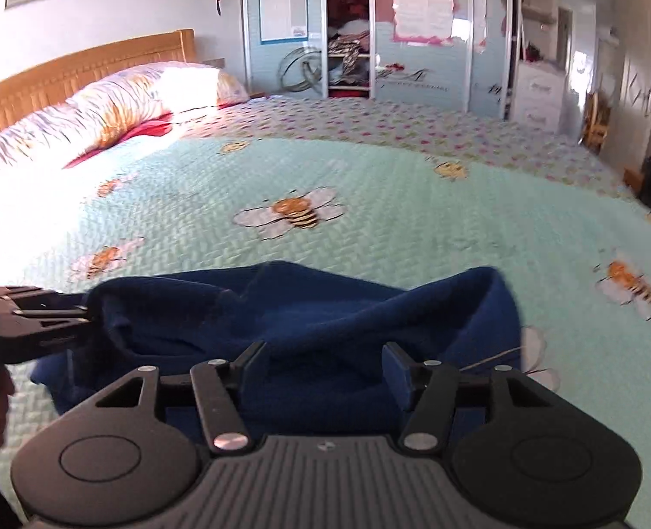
How far is the point at [264, 189] from me, looking through this camera (centimeters)? No need to be exact. Just the number. Answer: 58
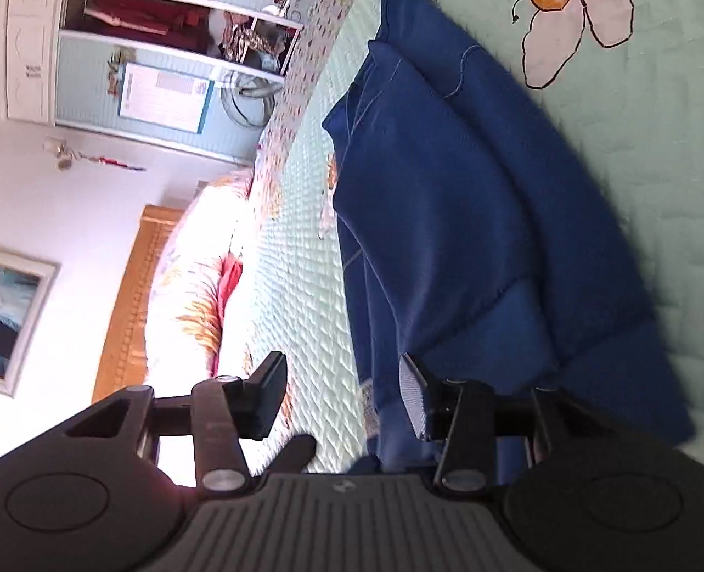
How far is the point at [142, 158] from me, looking through this camera (centimeters)? No need to be exact. Just the number. Answer: 233
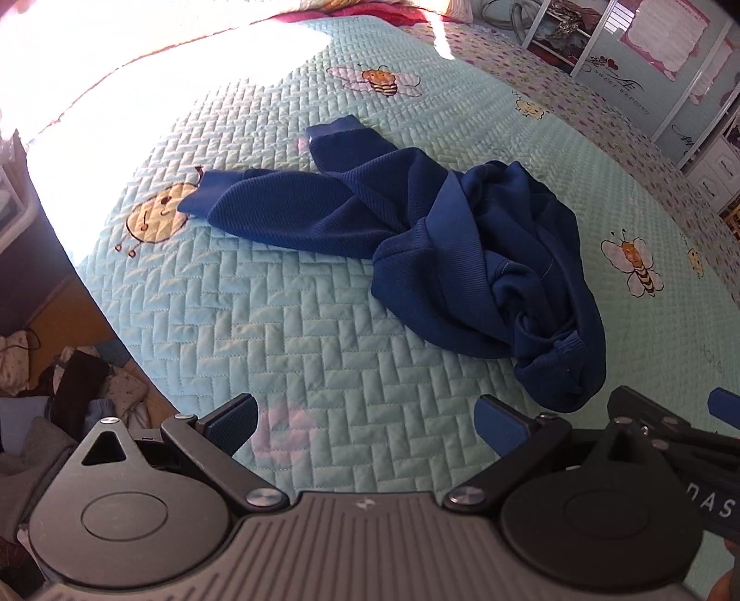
How far is the point at [564, 183] from me, looking through this camera (centimeters)? No need to be exact. Just the number. Answer: 50
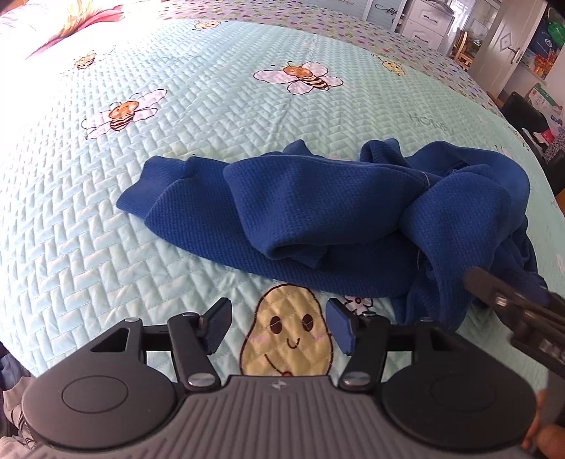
How far is the point at [375, 320] from me, looking through this camera (centimeters)? No need to be exact. Just the number. Answer: 10
